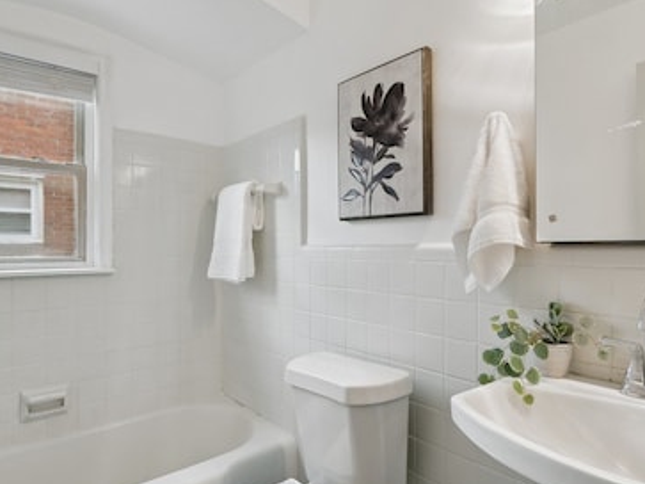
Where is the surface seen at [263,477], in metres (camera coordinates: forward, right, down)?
(1.74, -0.21, 0.89)

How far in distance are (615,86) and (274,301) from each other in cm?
156

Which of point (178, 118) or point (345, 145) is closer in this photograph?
point (345, 145)

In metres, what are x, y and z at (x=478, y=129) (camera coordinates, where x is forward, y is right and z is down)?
(1.25, 0.45, -0.32)

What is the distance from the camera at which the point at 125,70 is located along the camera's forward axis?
2256 mm

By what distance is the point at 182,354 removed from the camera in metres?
2.40

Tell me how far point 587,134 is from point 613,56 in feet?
0.59

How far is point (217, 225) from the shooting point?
88.4 inches

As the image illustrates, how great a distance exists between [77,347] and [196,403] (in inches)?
25.1

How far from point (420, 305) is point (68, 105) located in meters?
1.89

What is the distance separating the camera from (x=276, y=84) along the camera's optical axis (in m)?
2.08

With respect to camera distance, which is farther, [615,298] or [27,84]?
[27,84]

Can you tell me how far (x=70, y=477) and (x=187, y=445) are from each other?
0.48 meters

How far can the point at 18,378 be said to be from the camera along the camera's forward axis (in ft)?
6.58

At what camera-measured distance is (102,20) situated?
212 cm

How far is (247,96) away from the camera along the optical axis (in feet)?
7.54

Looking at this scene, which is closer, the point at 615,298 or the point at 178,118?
the point at 615,298

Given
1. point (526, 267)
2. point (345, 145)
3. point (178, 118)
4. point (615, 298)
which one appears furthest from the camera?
point (178, 118)

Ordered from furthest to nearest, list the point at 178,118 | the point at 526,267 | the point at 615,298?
the point at 178,118, the point at 526,267, the point at 615,298

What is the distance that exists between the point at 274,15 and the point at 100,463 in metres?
2.06

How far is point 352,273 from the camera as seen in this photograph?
1.65 m

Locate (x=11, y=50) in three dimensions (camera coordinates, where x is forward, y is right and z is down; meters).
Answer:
(2.00, -1.28, -0.80)

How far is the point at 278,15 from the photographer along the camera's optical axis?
1.82 meters
